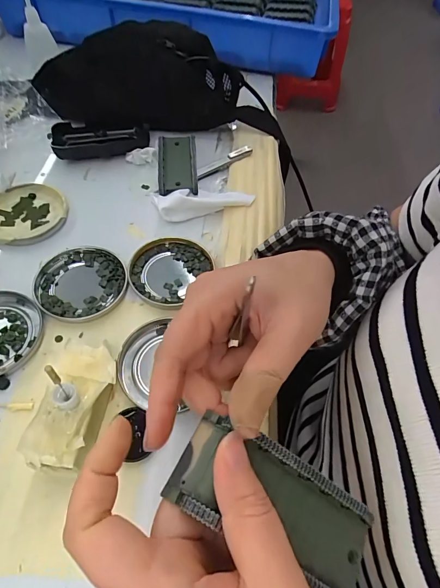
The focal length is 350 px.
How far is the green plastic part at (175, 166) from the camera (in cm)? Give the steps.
Endpoints: (164, 136), (165, 196)
Real size ~ 6.9 cm
Apparent size = sqrt((165 - 164)**2 + (196 - 136)**2) = 60 px
Depth = focal length * real size / apparent size = 350 * 6.9 / 60 = 40.2 cm
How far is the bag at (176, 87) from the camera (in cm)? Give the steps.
Endpoints: (32, 86), (278, 122)
Real size ~ 32.0 cm
Apparent size = sqrt((278 - 32)**2 + (122 - 86)**2) = 249 px
Depth = focal length * real size / apparent size = 350 * 32.0 / 249 = 45.0 cm
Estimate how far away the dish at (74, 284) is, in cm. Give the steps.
Endpoints: (32, 285), (127, 285)
Real size ~ 8.5 cm
Apparent size = 127 - 32 = 95 px
Depth = focal length * real size / apparent size = 350 * 8.5 / 95 = 31.3 cm
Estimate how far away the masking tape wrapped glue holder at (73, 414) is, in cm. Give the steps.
Endpoints: (93, 348), (35, 467)
Real size ~ 9.2 cm
Apparent size = sqrt((93 - 35)**2 + (467 - 348)**2) = 132 px
Depth = focal length * real size / apparent size = 350 * 9.2 / 132 = 24.4 cm
